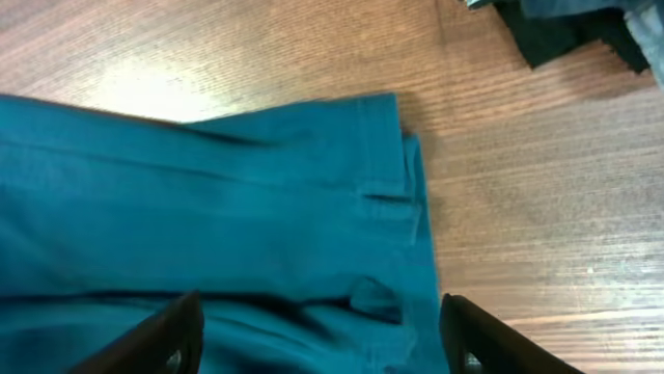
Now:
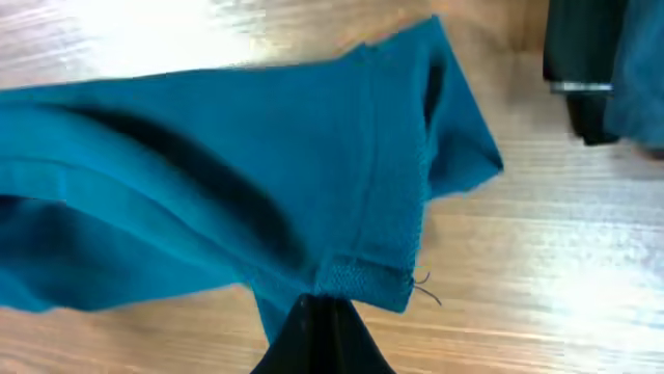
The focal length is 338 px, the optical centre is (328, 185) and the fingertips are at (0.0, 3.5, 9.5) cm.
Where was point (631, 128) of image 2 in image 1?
[548, 4]
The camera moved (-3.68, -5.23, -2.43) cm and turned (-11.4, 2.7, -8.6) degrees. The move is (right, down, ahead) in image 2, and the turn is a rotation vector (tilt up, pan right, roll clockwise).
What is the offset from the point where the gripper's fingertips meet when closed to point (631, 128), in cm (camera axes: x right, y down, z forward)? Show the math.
Same point in image 1: (548, 4)
Lens distortion: small
Without the rotation = (548, 4) rotated by (11.4, -2.7, 8.6) degrees = (584, -46)
Parallax in y = -46 - 128 = -174 px
Pixels from centre = -46 - 185 = -231 px
Depth = (focal length · move down - pixels from centre · move ahead) / parallax = (338 · (-5.23) - (-231) · (-2.43)) / (-174) = (-1767.74 - 561.33) / (-174) = -2329.07 / (-174) = 13.4 cm
Right of the camera ≈ 12.2 cm
Down from the camera ≈ -2.3 cm
From the fingertips = (right, down, depth) - fingertips = (12.2, -2.3, 13.4) - (0.0, 3.5, 9.5) = (12.2, -5.8, 3.9) cm
If I closed now, would that point be between the fingertips? no
